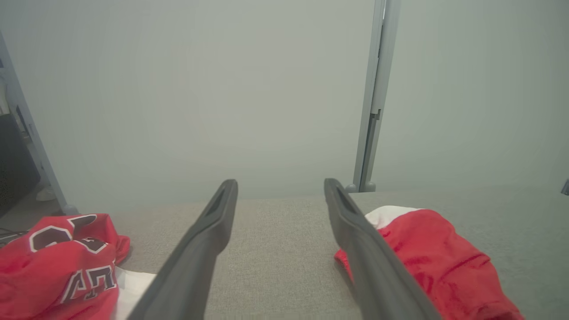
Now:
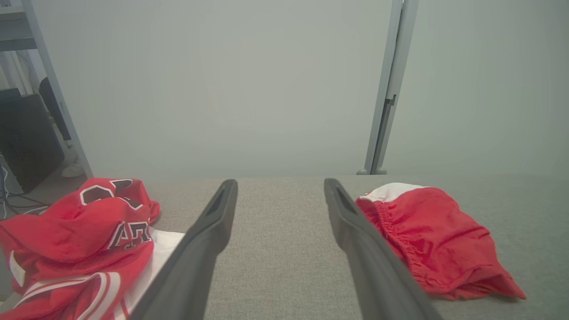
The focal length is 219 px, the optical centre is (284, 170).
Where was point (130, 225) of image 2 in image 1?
[88, 272]
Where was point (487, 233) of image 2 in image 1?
[488, 259]
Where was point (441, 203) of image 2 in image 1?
[436, 227]
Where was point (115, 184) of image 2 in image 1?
[75, 222]
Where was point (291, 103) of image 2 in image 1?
[276, 120]
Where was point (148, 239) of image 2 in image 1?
[113, 285]
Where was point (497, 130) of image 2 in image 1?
[481, 140]
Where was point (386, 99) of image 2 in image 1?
[371, 114]
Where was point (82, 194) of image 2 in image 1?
[32, 238]
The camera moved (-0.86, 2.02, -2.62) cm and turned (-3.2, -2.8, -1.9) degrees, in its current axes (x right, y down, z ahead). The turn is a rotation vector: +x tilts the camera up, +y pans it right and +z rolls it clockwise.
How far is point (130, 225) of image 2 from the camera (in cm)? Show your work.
Match in image 1: (88, 272)
Lens distortion: too large to triangulate
Depth by eye ≈ 25.2 cm
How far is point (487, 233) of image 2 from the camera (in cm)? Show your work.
Match in image 1: (488, 259)
Lens distortion: too large to triangulate
Depth by eye ≈ 26.2 cm
